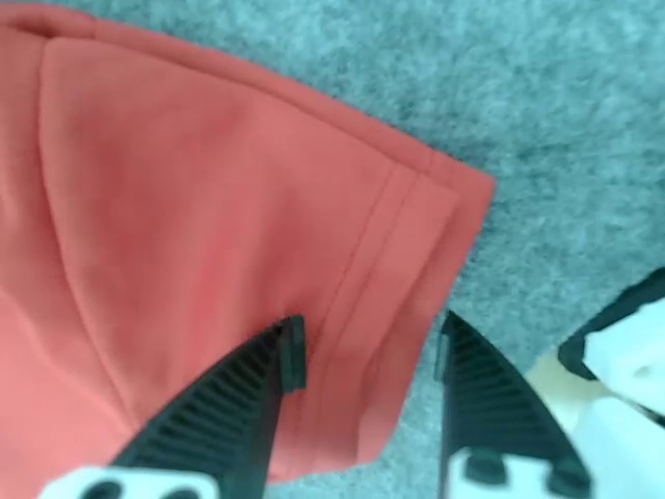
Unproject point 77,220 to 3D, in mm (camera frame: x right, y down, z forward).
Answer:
(-64, -8, 118)

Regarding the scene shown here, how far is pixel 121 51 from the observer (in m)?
0.113

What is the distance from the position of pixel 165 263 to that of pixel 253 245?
2.4 centimetres

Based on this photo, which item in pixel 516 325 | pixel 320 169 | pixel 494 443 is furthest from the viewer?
pixel 516 325

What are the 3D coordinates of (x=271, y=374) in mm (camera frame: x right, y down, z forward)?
(-14, 29, 109)

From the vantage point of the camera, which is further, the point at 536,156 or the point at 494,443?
the point at 536,156

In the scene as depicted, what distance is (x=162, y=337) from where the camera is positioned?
0.422ft

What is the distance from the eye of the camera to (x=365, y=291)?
120mm

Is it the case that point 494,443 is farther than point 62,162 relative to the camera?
No

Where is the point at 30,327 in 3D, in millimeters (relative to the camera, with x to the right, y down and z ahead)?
(-80, 20, 125)

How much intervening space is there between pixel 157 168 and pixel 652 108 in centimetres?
12.6

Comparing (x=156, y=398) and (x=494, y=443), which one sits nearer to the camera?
(x=494, y=443)

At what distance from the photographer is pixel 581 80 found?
0.385 ft

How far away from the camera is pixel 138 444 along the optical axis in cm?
8.5

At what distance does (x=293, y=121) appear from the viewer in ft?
0.373

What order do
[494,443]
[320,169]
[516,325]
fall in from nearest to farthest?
1. [494,443]
2. [320,169]
3. [516,325]

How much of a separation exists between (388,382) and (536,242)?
5.6cm

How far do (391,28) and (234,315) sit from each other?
83 millimetres

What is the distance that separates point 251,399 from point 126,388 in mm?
50

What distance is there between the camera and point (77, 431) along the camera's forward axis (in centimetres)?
13.9

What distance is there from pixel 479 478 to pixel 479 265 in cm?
6.9

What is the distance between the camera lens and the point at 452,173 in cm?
11.8

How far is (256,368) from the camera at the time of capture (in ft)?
0.357
